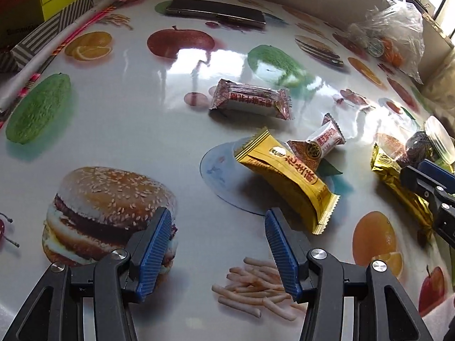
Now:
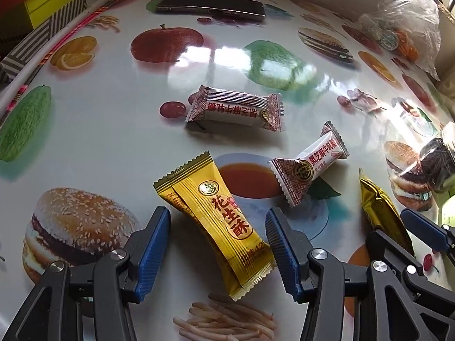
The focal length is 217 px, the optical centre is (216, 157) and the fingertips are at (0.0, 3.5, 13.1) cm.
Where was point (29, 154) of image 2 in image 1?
[49, 137]
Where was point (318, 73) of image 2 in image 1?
[313, 75]
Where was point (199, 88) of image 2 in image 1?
[218, 81]
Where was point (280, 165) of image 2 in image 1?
[294, 146]
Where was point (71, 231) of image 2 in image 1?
[102, 208]
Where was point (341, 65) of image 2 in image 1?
[333, 69]
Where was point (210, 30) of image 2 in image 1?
[218, 34]
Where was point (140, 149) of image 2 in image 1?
[169, 132]
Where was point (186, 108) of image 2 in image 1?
[208, 98]
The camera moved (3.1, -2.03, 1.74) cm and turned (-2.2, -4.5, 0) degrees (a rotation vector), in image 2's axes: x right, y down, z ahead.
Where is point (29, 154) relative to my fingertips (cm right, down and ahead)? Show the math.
Match in image 1: (49, 137)
Lens distortion: too large to triangulate
Estimated depth: about 13.3 cm
Right of the camera: about -15.7 cm
Down from the camera: about -0.2 cm
From the fingertips = (right, down, depth) - fingertips = (-15.7, -0.2, 13.3) - (0.0, 3.5, 13.1) = (-15.7, -3.7, 0.2) cm
Between the fingers? no
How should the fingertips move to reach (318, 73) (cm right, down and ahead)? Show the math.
Match in image 1: (313, 75)
Lens distortion: too large to triangulate
Estimated depth: about 21.5 cm
Right of the camera: about 11.6 cm
Down from the camera: about -9.5 cm
From the fingertips = (right, down, depth) - fingertips = (11.6, -9.5, 21.5) - (0.0, 3.5, 13.1) = (11.6, -13.0, 8.4) cm
Between the fingers? no
